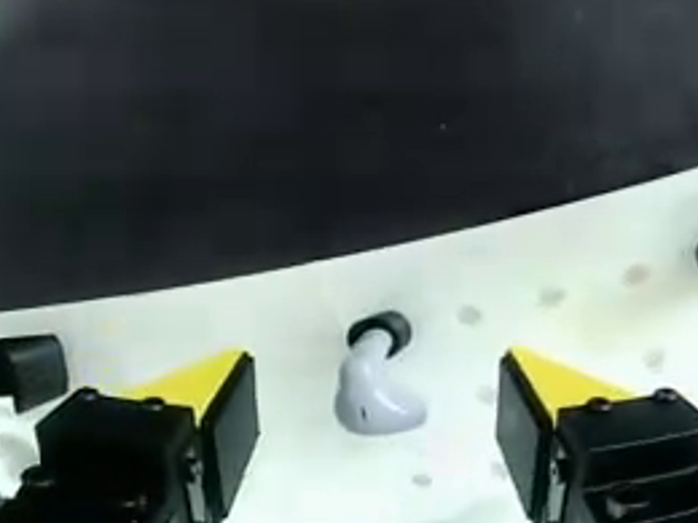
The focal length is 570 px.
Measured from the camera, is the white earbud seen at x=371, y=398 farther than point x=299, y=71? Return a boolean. False
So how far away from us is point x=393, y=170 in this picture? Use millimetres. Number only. 143
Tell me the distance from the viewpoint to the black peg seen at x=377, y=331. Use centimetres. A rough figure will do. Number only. 13
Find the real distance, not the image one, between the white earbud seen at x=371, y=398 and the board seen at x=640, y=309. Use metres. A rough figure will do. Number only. 0.06
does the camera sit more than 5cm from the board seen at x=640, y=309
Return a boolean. True
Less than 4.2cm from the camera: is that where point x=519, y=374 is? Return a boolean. False
